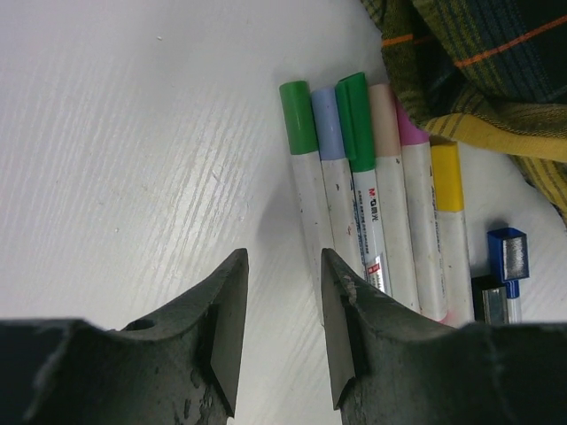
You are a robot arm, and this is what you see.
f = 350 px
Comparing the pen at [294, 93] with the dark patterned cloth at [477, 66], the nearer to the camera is the dark patterned cloth.
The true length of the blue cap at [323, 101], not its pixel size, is 30 millimeters.
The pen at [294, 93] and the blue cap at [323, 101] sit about 13 millimeters from each other.
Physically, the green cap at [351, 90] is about 40 millimeters in length.
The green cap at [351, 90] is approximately 13 millimeters in width.
